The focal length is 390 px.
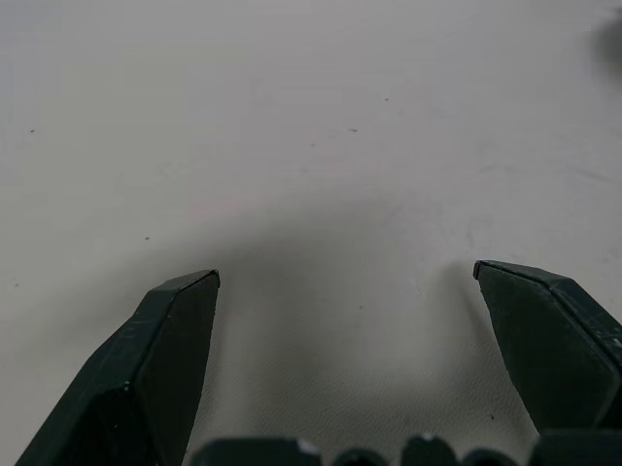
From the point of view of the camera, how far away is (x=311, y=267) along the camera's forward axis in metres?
0.119

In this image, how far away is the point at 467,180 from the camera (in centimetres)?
13.3

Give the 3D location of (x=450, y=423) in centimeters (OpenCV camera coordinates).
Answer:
(3.4, 4.6, 9.2)

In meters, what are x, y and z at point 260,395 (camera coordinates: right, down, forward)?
(-0.013, 0.042, 0.099)

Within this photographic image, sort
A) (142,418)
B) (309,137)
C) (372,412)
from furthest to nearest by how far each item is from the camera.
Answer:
1. (309,137)
2. (372,412)
3. (142,418)

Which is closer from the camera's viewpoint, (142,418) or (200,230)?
(142,418)

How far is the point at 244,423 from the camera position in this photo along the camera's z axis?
0.095 metres

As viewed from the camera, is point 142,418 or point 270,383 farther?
point 270,383

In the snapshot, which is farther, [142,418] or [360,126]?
[360,126]

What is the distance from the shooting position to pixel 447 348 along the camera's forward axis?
0.103 m

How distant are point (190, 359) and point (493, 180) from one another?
0.369 ft

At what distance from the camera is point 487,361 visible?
0.100m

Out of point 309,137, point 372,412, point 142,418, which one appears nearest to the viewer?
point 142,418

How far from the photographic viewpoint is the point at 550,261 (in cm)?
11.5

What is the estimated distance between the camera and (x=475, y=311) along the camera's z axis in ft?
0.355

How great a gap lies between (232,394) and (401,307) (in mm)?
52

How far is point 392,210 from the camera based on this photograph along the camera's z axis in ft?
0.422

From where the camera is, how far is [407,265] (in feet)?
0.386

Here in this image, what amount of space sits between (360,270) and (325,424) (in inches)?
1.76

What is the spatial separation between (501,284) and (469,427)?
0.035 meters

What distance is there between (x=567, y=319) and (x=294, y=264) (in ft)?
0.240

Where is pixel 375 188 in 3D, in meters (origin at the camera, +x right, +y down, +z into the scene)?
(0.023, -0.016, 0.134)
